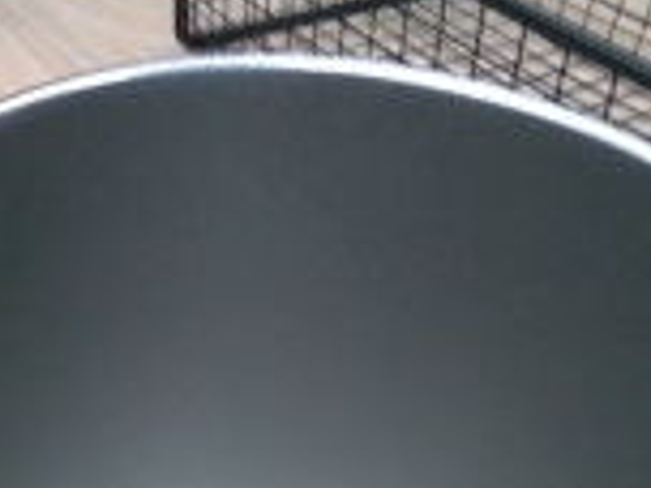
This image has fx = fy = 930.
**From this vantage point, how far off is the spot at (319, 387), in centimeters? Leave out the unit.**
10.9

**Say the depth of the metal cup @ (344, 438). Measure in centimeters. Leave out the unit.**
11.0

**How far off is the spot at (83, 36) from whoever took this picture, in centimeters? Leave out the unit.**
36.0

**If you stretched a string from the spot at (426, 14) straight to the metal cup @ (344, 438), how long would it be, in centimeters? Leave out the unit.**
31.9

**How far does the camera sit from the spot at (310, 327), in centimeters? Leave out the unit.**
10.8

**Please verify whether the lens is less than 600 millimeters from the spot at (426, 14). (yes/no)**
yes

